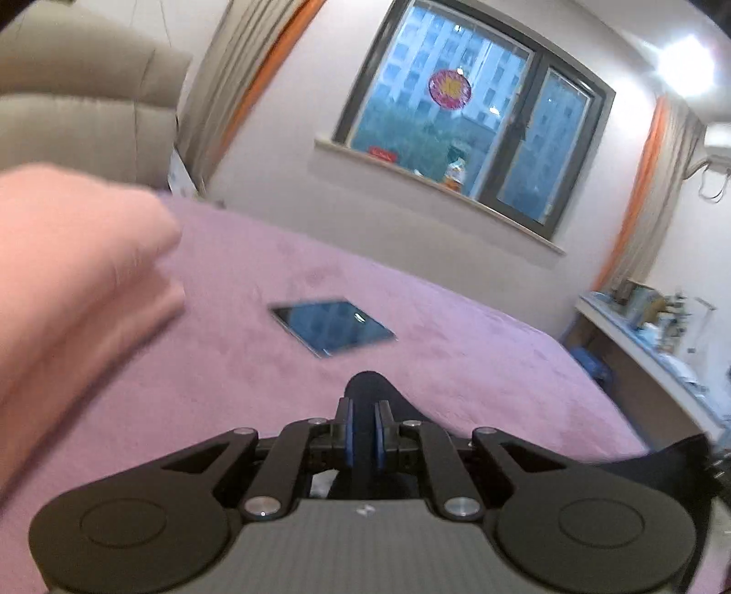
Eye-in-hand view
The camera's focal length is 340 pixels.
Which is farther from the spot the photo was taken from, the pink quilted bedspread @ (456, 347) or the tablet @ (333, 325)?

the pink quilted bedspread

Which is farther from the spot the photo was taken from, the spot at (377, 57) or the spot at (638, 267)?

the spot at (638, 267)

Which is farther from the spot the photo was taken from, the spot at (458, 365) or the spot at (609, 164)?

the spot at (609, 164)

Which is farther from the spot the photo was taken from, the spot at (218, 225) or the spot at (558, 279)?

the spot at (558, 279)

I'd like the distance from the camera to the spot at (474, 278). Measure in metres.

2.08 m

